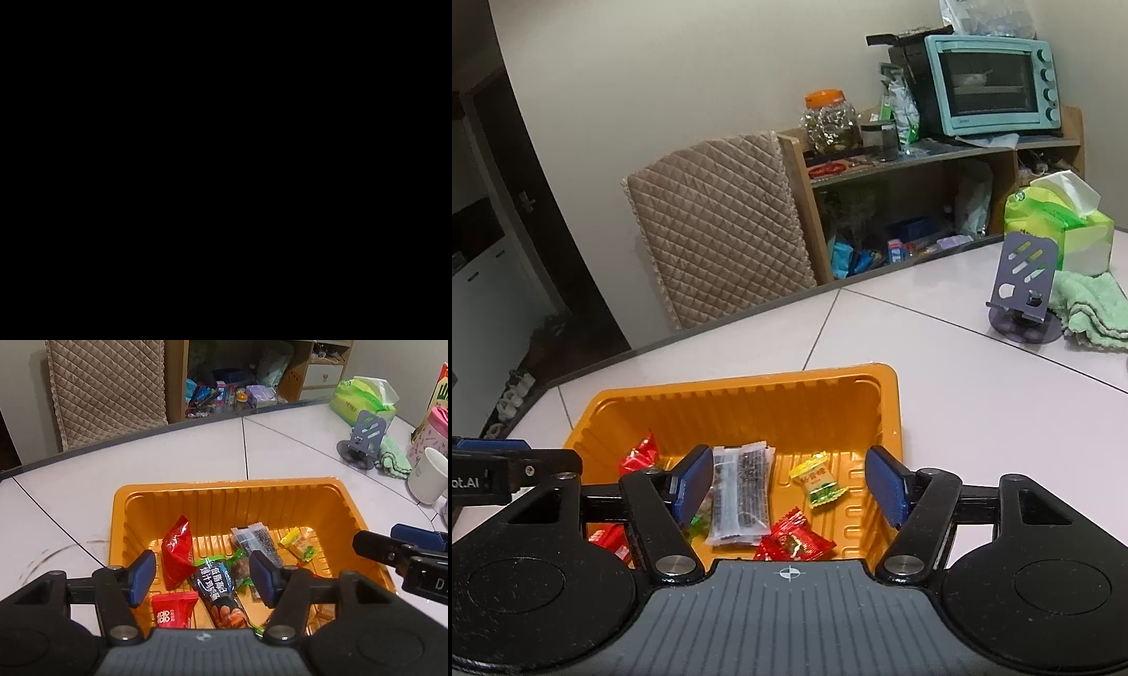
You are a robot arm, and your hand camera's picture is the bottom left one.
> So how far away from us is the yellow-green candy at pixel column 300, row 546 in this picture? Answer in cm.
around 31.2cm
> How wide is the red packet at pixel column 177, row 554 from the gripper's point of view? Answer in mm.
around 32mm
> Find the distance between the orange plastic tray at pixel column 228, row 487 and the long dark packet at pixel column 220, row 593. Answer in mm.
around 114mm
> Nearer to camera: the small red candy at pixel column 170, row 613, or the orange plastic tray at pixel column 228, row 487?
the small red candy
